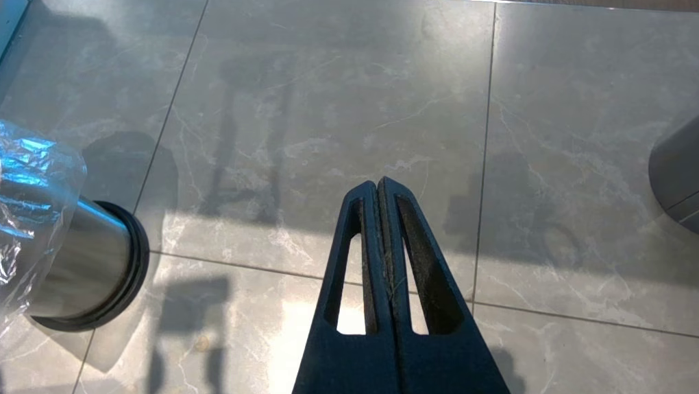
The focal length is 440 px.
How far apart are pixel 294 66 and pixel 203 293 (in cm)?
44.8

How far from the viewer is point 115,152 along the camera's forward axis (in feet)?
2.66

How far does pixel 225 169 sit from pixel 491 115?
475 mm

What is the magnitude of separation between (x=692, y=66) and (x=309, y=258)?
74.4 cm

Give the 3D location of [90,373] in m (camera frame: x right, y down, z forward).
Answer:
(-0.405, 0.276, 0.669)

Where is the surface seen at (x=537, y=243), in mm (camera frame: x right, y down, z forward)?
(292, 73, 684)

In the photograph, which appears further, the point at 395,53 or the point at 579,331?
the point at 395,53

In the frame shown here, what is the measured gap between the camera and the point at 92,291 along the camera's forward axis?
65.1 centimetres

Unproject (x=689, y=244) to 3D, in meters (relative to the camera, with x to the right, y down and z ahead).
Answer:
(0.518, 0.072, 0.669)

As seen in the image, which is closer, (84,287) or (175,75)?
(84,287)

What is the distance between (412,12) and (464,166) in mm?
343

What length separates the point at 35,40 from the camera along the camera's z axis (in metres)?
0.93

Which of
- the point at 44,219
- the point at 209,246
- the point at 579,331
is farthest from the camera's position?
the point at 209,246

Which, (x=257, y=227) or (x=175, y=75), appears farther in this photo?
(x=175, y=75)

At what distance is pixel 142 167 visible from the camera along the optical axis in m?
0.79

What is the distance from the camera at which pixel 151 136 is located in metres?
0.82

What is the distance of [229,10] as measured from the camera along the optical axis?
91.4cm

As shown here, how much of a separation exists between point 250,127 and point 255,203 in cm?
15.0

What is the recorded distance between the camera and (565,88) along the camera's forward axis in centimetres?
78.4

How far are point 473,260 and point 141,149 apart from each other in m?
0.62

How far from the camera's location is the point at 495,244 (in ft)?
2.26

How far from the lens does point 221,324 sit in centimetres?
68.1

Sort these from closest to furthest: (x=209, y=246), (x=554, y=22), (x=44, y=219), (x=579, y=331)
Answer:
1. (x=44, y=219)
2. (x=579, y=331)
3. (x=209, y=246)
4. (x=554, y=22)
